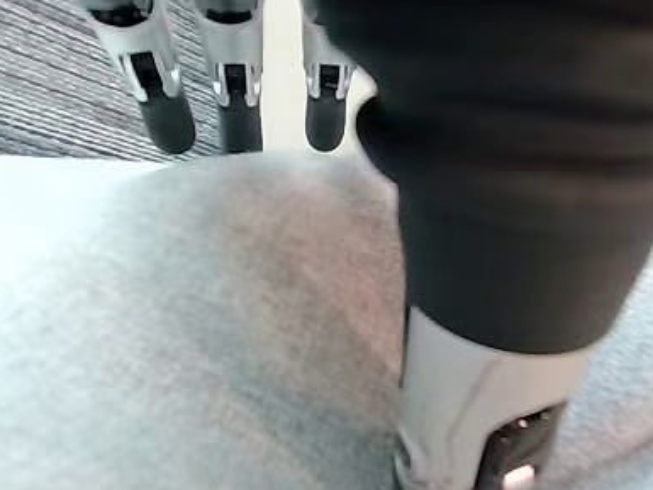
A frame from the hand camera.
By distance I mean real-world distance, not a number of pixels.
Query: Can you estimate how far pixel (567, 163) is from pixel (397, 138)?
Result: Around 2cm
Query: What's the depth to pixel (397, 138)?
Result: Around 6cm
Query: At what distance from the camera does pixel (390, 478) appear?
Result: Around 11cm
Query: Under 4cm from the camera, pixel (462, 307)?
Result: No
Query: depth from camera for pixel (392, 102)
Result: Around 6cm
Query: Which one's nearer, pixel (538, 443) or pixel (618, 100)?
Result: Pixel (618, 100)
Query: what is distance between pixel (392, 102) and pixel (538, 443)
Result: Around 6cm
